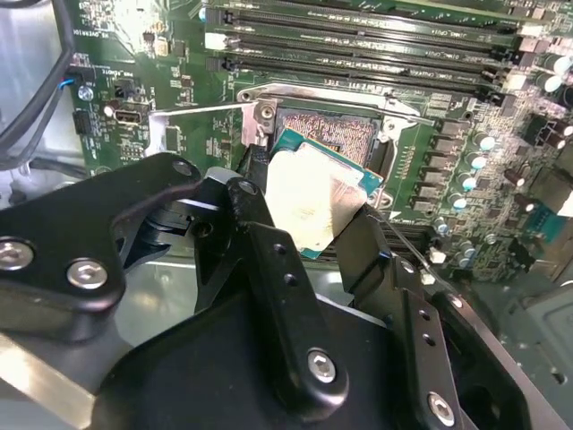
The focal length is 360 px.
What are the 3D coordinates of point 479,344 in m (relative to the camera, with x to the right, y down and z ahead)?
(0.053, 0.036, 0.097)

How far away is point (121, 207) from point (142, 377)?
1.52 inches

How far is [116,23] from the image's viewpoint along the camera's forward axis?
17.5 cm

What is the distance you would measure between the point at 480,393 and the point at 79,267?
98 millimetres

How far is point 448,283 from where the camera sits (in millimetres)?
264

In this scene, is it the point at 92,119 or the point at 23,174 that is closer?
the point at 92,119

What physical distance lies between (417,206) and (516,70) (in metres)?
0.09

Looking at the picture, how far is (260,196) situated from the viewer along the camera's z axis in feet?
0.36

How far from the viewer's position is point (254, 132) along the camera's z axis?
0.647 feet

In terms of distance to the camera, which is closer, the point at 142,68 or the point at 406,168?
the point at 142,68

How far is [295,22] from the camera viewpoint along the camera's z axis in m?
0.17

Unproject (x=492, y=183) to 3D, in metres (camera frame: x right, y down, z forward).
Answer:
(0.132, -0.019, 0.224)

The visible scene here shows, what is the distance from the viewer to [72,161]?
23.2 cm

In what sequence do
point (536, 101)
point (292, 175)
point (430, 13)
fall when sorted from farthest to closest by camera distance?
point (536, 101), point (430, 13), point (292, 175)

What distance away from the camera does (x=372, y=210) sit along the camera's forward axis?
147mm

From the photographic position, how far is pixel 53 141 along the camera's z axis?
0.22 m

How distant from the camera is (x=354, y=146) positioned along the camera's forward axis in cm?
20.7

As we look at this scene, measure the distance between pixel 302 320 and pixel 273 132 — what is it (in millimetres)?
150

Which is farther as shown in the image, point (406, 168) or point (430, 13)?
point (406, 168)

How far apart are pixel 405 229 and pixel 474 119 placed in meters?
0.08

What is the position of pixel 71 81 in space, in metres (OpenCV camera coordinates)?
(-0.105, -0.065, 0.173)

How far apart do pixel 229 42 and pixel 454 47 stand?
11.3cm

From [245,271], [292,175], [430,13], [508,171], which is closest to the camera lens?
[245,271]
